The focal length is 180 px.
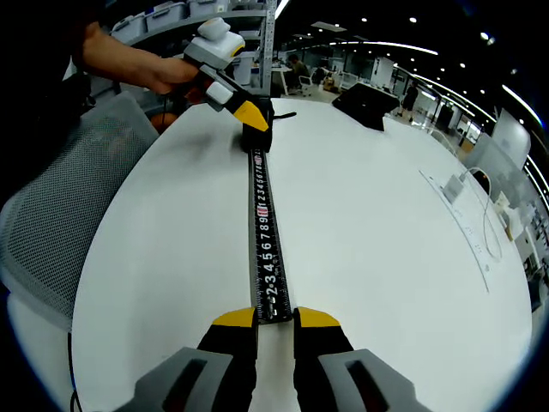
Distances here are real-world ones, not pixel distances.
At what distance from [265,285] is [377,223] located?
15.1cm

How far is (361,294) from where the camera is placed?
13.9 centimetres

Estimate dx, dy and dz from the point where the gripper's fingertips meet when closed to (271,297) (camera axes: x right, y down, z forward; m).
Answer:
(-0.008, -0.007, -0.007)

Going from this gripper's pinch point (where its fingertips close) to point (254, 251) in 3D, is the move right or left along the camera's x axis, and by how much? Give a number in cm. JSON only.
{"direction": "left", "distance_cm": 2.3}

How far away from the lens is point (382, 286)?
14.4 centimetres

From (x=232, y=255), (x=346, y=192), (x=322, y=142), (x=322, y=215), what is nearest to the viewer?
(x=232, y=255)

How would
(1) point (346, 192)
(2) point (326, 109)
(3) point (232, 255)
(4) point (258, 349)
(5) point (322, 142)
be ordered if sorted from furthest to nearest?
(2) point (326, 109)
(5) point (322, 142)
(1) point (346, 192)
(3) point (232, 255)
(4) point (258, 349)

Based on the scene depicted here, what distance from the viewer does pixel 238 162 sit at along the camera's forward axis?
0.25 m

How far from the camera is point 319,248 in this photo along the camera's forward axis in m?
0.17

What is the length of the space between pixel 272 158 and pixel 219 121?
216 millimetres

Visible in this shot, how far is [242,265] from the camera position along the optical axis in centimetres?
15.2

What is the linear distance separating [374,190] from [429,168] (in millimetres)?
282

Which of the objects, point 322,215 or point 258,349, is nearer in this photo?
point 258,349

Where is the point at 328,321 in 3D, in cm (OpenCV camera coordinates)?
(2.7, 5.4, 8.3)

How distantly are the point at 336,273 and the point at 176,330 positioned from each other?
0.479 ft

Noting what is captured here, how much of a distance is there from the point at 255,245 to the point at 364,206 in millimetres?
146

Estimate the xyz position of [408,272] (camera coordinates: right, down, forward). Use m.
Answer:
(0.143, 0.058, 0.153)

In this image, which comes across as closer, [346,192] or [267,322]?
[267,322]

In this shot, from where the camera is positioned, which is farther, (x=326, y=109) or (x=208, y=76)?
(x=326, y=109)

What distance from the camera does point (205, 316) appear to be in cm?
12.0

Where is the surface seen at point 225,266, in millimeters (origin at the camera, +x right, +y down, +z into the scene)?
(-45, 41, 150)

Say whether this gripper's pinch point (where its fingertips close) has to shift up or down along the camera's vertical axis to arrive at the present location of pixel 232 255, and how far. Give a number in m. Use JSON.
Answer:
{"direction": "up", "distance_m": 0.029}

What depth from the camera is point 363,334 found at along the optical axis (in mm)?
116

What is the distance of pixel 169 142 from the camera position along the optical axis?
0.30 meters

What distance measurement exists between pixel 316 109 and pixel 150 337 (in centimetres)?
62.3

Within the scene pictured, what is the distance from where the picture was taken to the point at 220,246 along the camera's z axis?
6.36 inches

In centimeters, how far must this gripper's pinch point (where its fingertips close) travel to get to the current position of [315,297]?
3.0
